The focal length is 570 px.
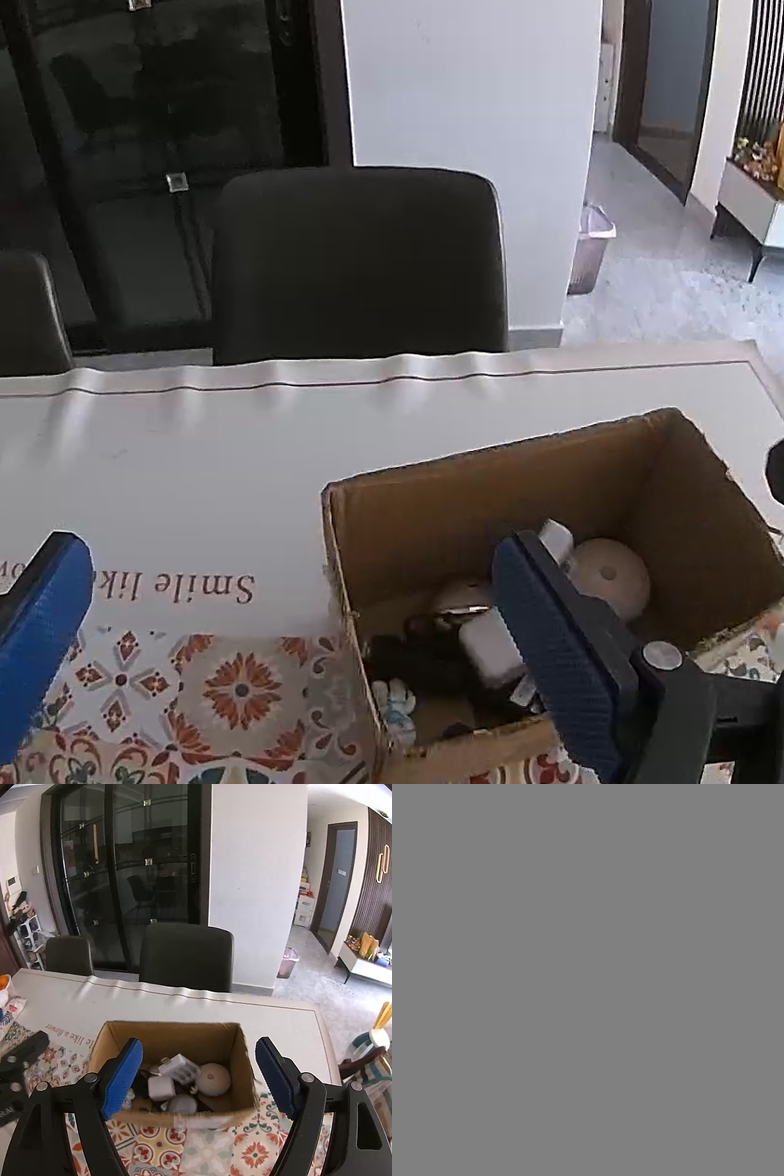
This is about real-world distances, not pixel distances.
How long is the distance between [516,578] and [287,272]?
649mm

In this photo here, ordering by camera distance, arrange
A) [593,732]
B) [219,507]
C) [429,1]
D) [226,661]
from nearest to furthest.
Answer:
[593,732] < [226,661] < [219,507] < [429,1]

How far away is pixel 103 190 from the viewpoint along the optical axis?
1.330 meters

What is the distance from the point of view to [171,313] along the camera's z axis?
1.639 m

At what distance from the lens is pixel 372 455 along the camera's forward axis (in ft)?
1.650

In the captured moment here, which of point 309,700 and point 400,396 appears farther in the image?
point 400,396

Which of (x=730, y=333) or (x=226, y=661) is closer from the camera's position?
(x=226, y=661)

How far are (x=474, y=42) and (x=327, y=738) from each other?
1.277 meters

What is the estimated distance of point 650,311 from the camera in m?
1.900

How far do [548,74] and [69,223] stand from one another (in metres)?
1.328

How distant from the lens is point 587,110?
1.220 meters

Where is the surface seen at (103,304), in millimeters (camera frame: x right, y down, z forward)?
(-879, -271, 1578)

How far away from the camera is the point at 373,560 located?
349mm

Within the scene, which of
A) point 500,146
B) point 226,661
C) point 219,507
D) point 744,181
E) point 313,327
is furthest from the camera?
point 744,181

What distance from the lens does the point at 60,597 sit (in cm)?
9.3

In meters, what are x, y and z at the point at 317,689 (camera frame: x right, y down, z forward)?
(-0.045, 0.204, 0.353)

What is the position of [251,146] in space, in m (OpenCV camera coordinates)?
(-0.334, -0.617, 1.306)

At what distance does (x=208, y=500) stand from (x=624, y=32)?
139.42 inches

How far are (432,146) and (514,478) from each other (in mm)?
1126

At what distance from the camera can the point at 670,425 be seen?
0.343 meters

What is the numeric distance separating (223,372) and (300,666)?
324 mm

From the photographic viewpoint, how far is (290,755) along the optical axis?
317mm

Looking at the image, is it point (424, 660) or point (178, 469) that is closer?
point (424, 660)
